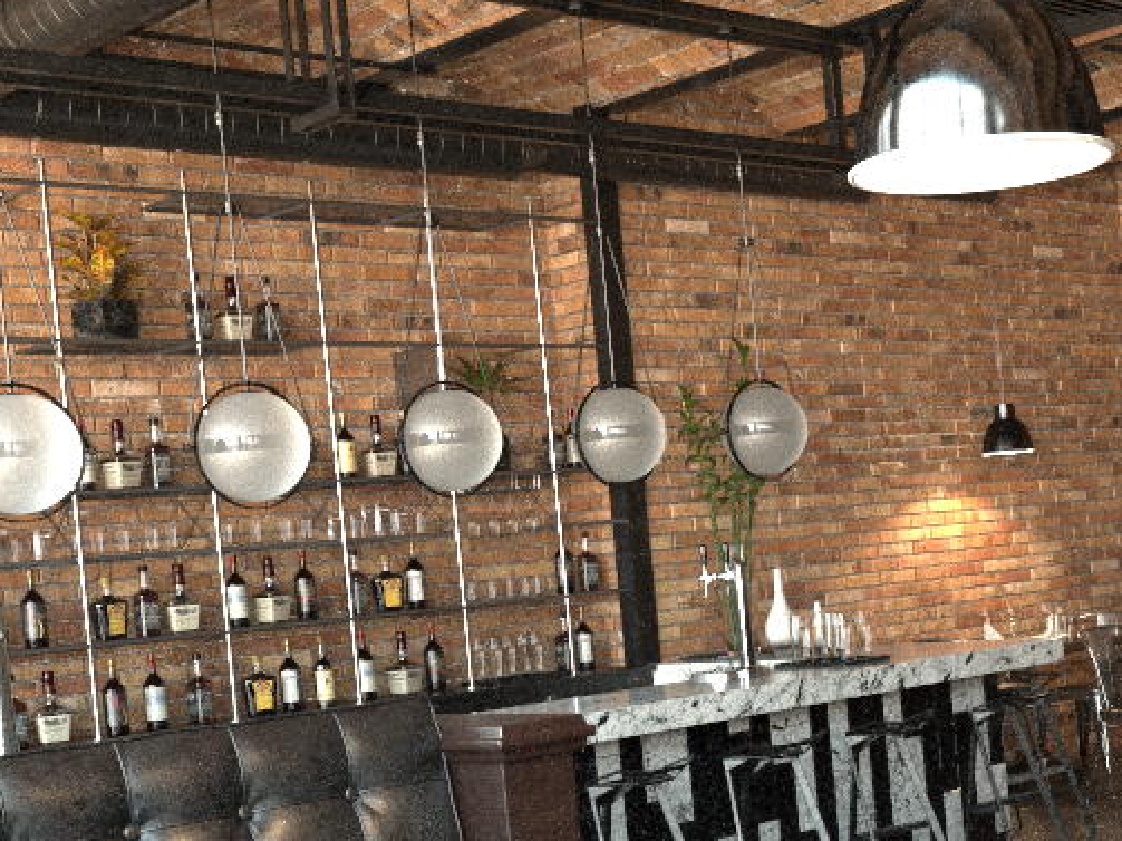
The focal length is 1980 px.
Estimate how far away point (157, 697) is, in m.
7.679
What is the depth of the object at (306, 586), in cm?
821.8
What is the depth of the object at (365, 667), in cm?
841.0
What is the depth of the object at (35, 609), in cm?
738.6
